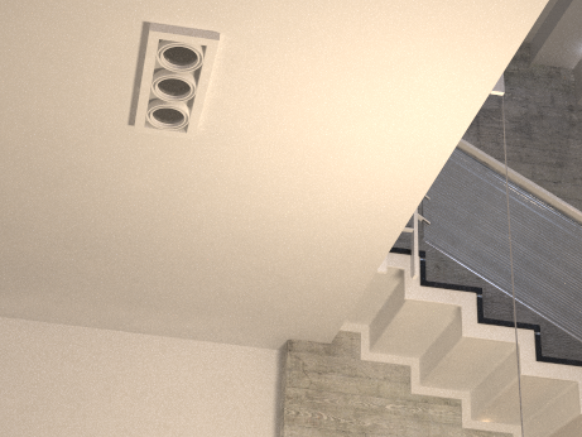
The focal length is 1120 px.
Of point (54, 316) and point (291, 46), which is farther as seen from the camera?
point (54, 316)

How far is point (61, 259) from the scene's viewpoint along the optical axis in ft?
18.5

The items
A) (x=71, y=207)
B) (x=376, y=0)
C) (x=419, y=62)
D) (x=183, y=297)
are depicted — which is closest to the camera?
(x=376, y=0)

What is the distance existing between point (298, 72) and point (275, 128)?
0.37 m

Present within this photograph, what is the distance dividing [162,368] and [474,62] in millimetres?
2898

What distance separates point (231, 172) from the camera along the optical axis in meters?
4.88

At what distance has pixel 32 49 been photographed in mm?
4179

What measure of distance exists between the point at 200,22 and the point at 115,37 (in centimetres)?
33

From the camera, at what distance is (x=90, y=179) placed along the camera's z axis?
496cm

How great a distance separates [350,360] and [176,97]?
2.52 meters

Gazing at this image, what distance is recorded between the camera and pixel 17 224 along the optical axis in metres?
5.33

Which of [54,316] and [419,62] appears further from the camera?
[54,316]

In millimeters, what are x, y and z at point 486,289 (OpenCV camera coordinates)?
(1162, 432, 6826)

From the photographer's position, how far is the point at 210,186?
4985mm

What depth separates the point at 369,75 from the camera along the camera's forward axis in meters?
4.28

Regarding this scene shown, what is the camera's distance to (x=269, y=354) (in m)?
6.51

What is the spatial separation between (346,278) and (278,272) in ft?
1.14

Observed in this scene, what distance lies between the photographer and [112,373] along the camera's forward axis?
6.24 meters

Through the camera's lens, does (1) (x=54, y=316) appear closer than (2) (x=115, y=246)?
No

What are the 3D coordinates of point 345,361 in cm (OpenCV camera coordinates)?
(31, 82, 639)

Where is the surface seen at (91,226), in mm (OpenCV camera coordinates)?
(-958, 37, 5328)

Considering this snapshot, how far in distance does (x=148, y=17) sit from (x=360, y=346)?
297cm

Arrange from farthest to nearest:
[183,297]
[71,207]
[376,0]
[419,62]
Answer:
[183,297] → [71,207] → [419,62] → [376,0]
